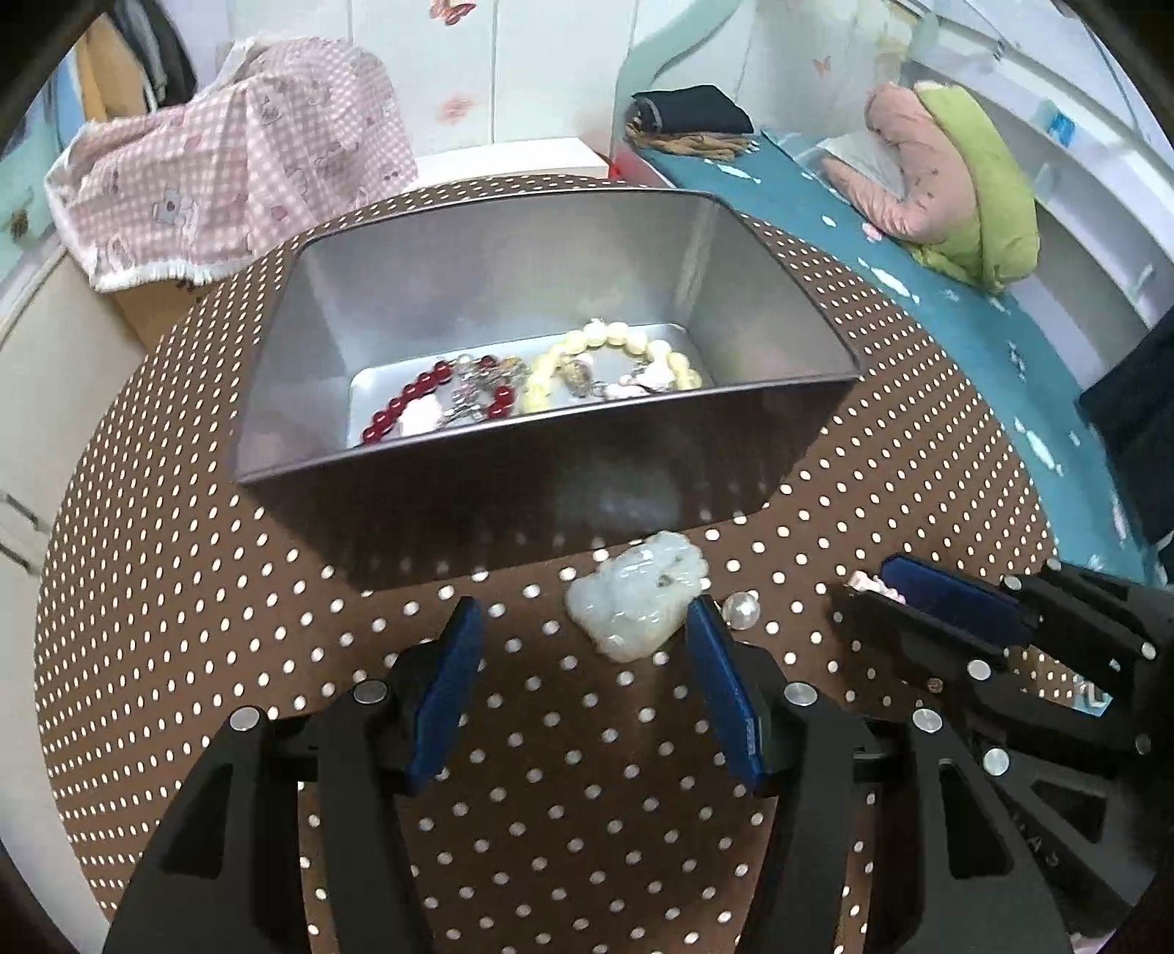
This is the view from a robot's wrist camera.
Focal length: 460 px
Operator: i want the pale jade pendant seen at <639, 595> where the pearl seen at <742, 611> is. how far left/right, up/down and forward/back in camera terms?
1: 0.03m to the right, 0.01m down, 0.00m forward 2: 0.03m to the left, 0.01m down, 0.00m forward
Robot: 1
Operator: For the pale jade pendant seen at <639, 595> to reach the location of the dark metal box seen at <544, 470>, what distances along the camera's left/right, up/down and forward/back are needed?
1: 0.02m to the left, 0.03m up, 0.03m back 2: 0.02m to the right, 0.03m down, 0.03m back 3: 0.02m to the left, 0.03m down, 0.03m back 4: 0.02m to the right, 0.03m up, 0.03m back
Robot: 1
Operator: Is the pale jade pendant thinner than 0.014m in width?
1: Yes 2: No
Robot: 2
